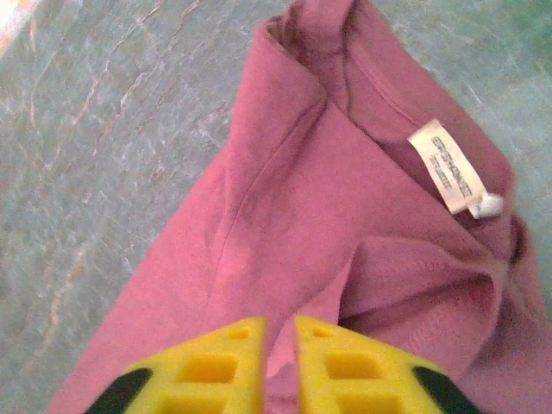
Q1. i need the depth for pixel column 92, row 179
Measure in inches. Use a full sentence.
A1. Measured from the camera, pixel column 92, row 179 is 11.3 inches away.

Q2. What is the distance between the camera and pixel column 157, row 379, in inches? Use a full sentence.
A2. The range from the camera to pixel column 157, row 379 is 2.4 inches.

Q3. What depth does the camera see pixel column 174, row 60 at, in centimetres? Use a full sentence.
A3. Pixel column 174, row 60 appears at a camera distance of 23.9 centimetres.

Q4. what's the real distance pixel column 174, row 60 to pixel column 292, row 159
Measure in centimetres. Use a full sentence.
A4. From pixel column 174, row 60 to pixel column 292, row 159 it is 12.6 centimetres.

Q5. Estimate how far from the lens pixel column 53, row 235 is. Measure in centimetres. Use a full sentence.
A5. The distance between the lens and pixel column 53, row 235 is 32.1 centimetres.

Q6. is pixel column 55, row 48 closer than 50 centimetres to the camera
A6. yep

